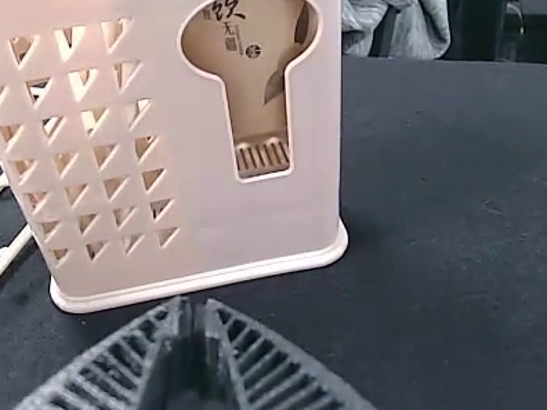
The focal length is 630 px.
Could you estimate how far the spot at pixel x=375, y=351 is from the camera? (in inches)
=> The depth is 9.9 in.
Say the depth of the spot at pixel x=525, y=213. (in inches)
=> Its depth is about 12.0 in.
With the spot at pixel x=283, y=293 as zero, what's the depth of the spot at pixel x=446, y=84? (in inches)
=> 4.8 in behind.
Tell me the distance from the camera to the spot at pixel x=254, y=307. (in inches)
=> I'd say 10.6 in.
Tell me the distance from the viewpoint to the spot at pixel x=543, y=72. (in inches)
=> 15.7 in from the camera.
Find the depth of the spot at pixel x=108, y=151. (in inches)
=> About 9.5 in.
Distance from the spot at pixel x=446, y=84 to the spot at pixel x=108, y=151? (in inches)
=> The distance is about 9.4 in.
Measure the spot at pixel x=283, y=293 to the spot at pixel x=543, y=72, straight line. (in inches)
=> About 9.3 in apart.
